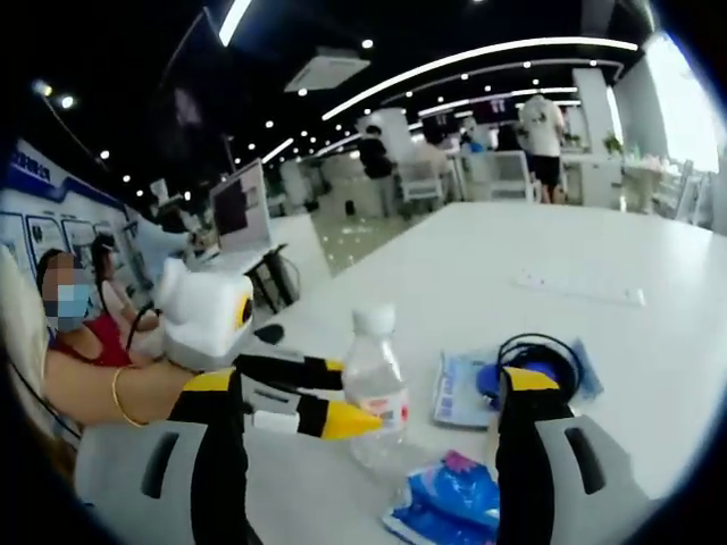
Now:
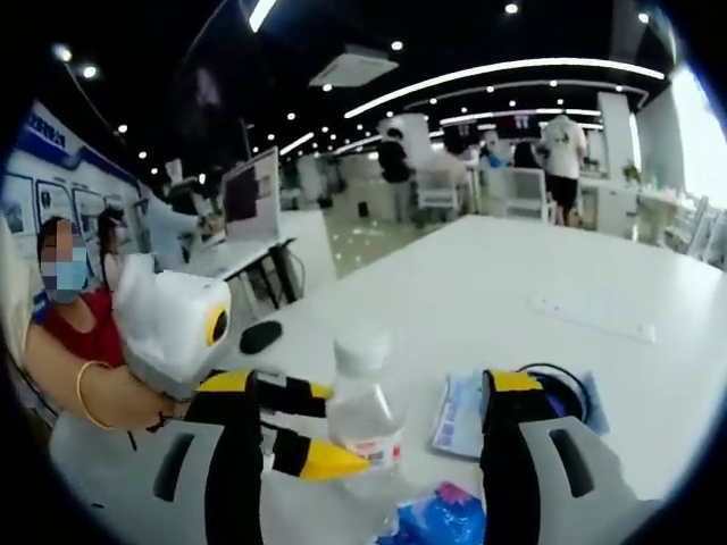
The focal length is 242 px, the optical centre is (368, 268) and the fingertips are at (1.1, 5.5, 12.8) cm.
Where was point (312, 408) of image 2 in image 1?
[328, 382]
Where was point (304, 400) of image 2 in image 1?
[321, 375]
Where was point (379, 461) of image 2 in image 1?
[390, 422]
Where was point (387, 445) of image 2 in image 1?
[397, 404]
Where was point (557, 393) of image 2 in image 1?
[548, 361]
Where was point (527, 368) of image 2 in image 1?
[516, 339]
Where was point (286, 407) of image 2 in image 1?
[304, 383]
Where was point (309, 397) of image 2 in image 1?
[325, 371]
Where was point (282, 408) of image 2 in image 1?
[301, 384]
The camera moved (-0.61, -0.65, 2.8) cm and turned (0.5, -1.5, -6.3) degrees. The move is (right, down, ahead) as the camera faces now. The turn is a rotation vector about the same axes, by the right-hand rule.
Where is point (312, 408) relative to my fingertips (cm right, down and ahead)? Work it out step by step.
Match in image 1: (328, 382)
Lens distortion: too large to triangulate
Depth by eye ~ 17.0 cm
Right of the camera ~ -4.5 cm
Down from the camera ~ 11.4 cm
From the fingertips = (right, down, depth) - fingertips = (-4.5, 11.4, 17.0) - (1.1, 5.5, 12.8) = (-5.6, 5.9, 4.2) cm
Would the fingertips close on that exact spot? no
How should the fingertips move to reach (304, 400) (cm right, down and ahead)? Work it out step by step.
Match in image 1: (321, 375)
Lens distortion: too large to triangulate
Depth by eye ~ 17.0 cm
Right of the camera ~ -5.1 cm
Down from the camera ~ 10.7 cm
From the fingertips = (right, down, depth) - fingertips = (-5.1, 10.7, 17.0) - (1.1, 5.5, 12.8) = (-6.2, 5.2, 4.2) cm
Would the fingertips close on that exact spot? no
